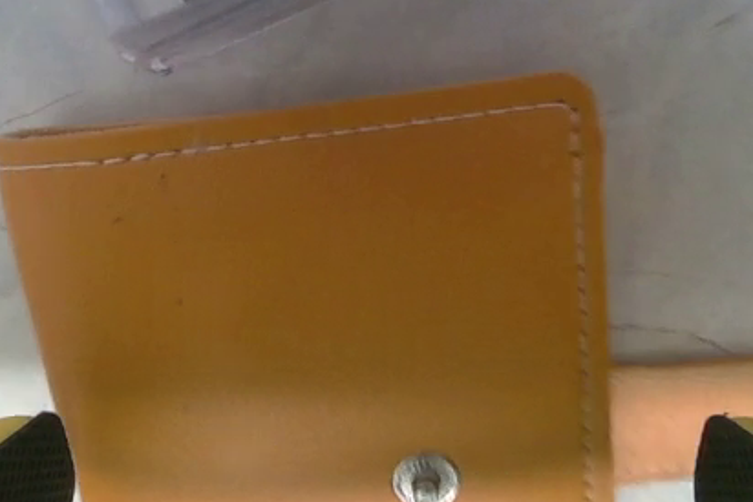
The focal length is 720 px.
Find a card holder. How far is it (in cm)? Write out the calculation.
Position in the image: (317, 329)
Edge pixels: (45, 369), (608, 346)
Size in the image = √((608 − 45)² + (369 − 346)²) = 563 px
Physical size ≈ 7.4 cm
Depth = focal length × physical size ÷ size in the image = 720 × 7.4 ÷ 563 = 9.5 cm
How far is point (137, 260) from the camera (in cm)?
9.0
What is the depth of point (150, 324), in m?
0.09
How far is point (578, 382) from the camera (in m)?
0.09
